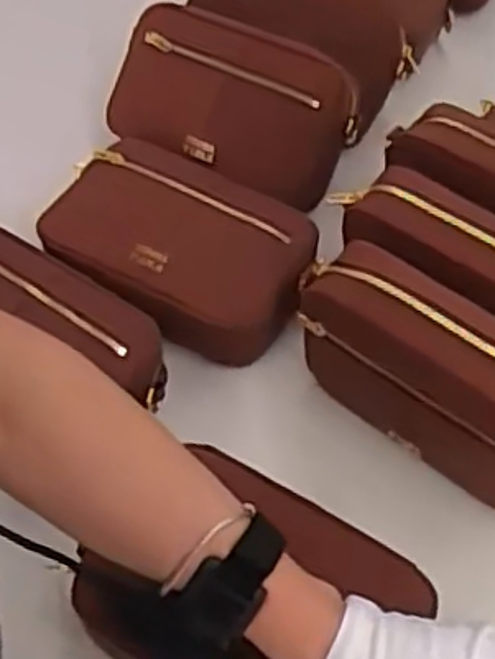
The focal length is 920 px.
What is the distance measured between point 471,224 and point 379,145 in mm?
223

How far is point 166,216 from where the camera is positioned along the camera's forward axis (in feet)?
2.261

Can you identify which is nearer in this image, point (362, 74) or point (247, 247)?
point (247, 247)

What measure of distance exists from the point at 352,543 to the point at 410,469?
0.111 meters

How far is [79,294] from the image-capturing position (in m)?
0.645

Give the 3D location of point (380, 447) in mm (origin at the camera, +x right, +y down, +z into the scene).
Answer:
(95, 84, 651)

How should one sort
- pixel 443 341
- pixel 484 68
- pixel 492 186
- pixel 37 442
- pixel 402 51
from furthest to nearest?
pixel 484 68 → pixel 402 51 → pixel 492 186 → pixel 443 341 → pixel 37 442

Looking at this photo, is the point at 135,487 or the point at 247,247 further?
the point at 247,247

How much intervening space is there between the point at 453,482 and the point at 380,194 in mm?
202

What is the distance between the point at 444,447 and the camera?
0.593m

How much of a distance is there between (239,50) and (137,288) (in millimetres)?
210

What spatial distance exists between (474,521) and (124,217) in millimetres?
332

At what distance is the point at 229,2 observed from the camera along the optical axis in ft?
2.651

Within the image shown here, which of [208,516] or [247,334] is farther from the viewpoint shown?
[247,334]

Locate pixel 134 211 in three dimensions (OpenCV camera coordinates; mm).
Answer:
(-83, -88, 693)

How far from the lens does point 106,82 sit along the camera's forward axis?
122.4cm

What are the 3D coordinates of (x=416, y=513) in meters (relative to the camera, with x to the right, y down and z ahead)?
(0.116, 0.126, 0.629)

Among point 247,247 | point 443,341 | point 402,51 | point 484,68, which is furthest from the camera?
point 484,68

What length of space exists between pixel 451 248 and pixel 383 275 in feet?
0.172

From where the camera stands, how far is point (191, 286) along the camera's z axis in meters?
0.663

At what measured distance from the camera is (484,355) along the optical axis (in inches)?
21.22

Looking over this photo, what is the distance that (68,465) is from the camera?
0.440 metres

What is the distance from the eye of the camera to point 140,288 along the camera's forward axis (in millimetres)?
653
